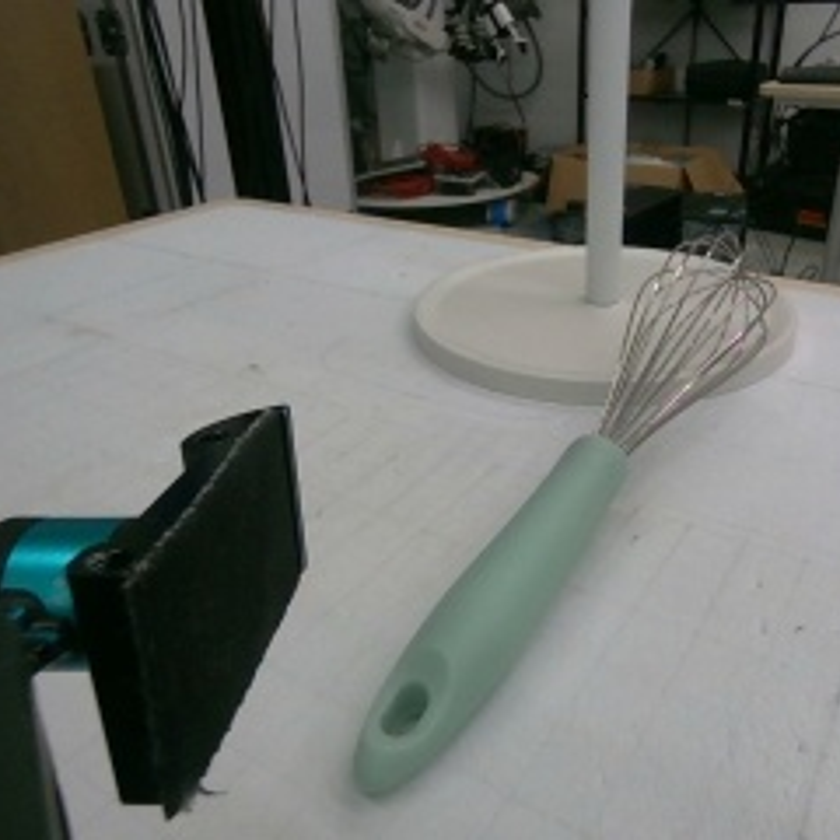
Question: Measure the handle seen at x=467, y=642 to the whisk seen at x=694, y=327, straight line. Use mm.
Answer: 237 millimeters

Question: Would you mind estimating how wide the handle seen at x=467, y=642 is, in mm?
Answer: 26 millimeters

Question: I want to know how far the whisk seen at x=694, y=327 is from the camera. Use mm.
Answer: 376 millimeters

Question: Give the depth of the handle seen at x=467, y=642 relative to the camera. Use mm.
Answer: 187 millimeters

